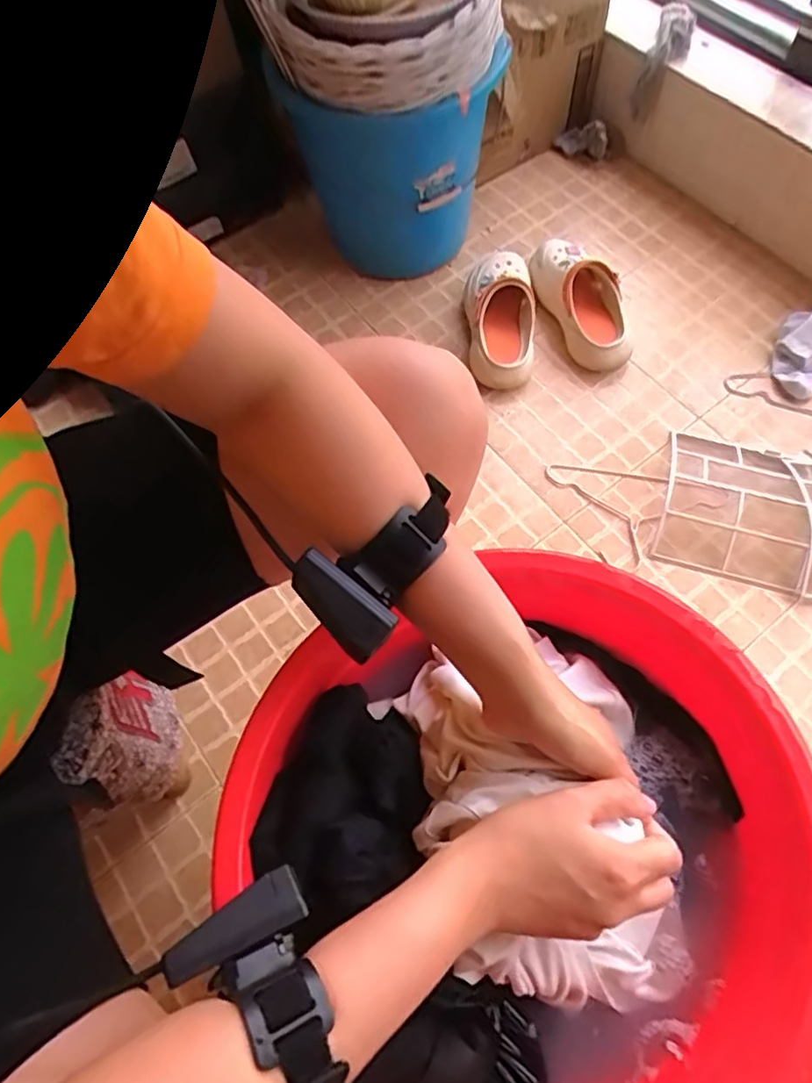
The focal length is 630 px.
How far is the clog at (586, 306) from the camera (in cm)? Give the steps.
Endpoints: (548, 239), (622, 366)
Actual span ≈ 24.8 cm
Span in pixels = sqrt((622 - 548)^2 + (366 - 239)^2) = 147 px
Distance = focal length * actual span / span in pixels = 630 * 24.8 / 147 = 106.3 cm
